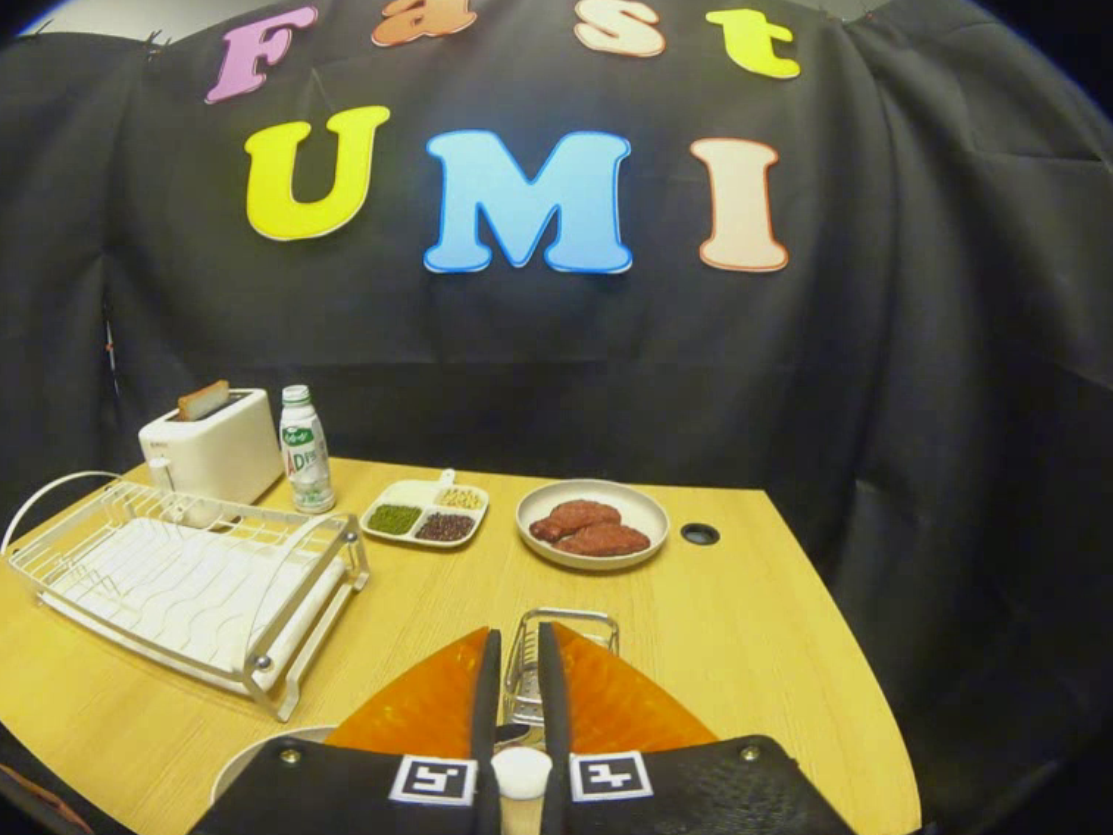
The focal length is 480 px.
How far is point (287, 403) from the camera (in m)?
0.586
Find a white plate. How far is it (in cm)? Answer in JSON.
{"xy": [640, 512], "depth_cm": 65.6}
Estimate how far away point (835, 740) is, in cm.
26.5
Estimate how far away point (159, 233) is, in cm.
70.7
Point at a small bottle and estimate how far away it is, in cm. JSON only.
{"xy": [300, 427], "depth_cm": 59.2}
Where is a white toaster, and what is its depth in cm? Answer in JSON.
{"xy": [215, 460], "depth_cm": 55.0}
